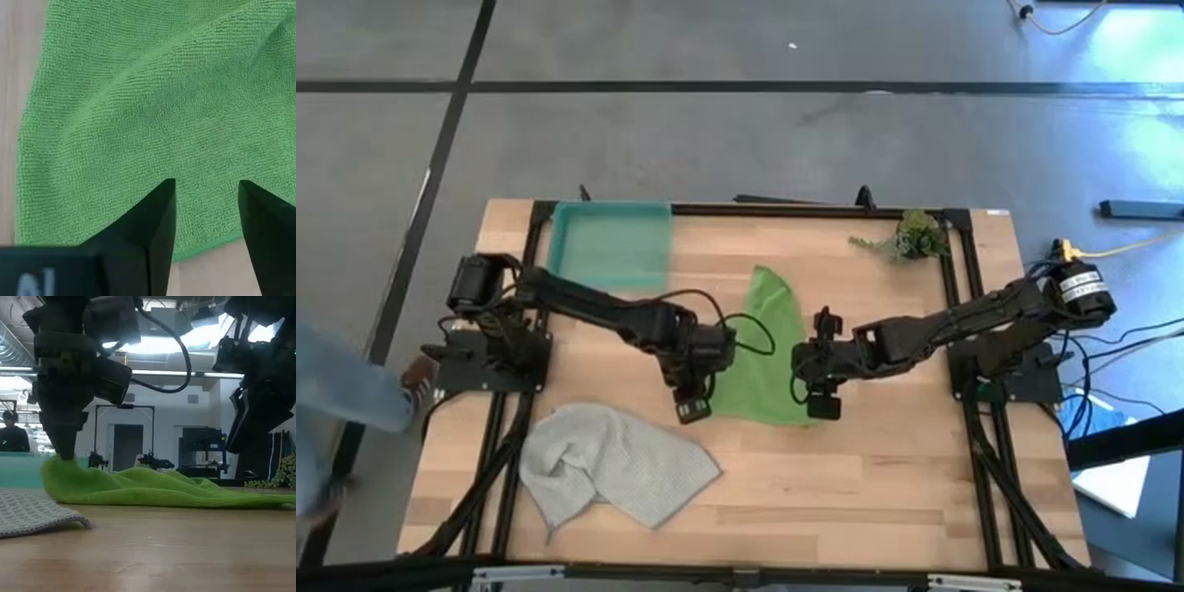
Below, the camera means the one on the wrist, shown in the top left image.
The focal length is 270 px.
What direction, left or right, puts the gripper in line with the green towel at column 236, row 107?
right

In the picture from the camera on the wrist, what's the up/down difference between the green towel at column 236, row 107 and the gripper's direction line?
up 1.8 centimetres

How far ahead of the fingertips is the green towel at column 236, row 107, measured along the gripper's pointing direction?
8.3 centimetres

